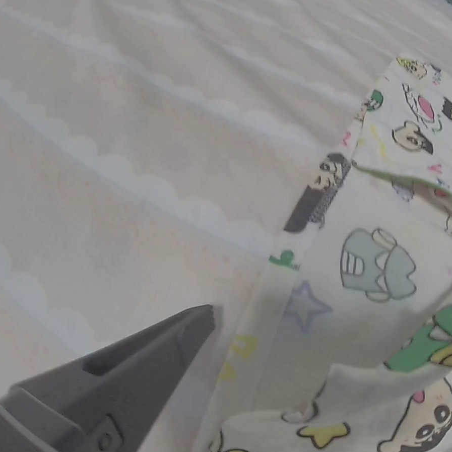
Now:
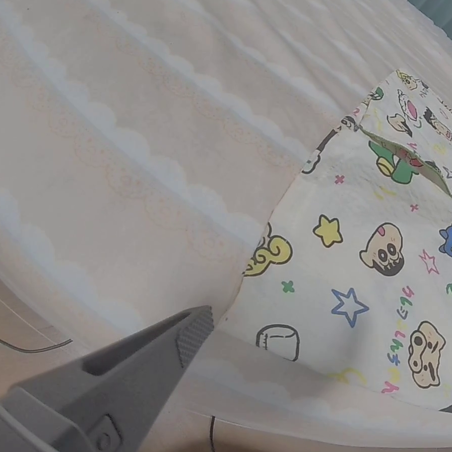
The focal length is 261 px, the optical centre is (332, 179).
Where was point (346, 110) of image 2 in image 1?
[330, 142]
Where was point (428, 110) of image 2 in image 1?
[446, 102]
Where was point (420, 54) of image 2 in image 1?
[422, 29]
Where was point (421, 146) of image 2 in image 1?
[446, 162]
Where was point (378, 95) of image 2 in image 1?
[375, 102]
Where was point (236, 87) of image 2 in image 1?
[155, 159]
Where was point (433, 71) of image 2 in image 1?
[442, 46]
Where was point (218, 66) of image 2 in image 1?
[132, 132]
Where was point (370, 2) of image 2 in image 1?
out of view
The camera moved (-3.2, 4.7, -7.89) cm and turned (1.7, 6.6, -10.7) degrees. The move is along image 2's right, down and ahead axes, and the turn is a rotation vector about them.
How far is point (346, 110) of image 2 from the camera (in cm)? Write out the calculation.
In image 1: (330, 142)
Lens distortion: small
Without the rotation = (330, 142) rotated by (-1.7, -6.6, 10.7) degrees = (306, 147)
Disparity in x = 306 - 346 = -40 px
Pixels from centre = 306 - 332 = -26 px
Depth = (focal length · move right - pixels from centre · move ahead) / disparity = (261 · (-3.2) - (-26) · (-7.89)) / (-40) = (-835.2 - 205.14) / (-40) = -1040.34 / (-40) = 26.0 cm
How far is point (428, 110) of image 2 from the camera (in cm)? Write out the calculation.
In image 1: (446, 102)
Lens distortion: too large to triangulate
Depth by eye ≈ 37.8 cm
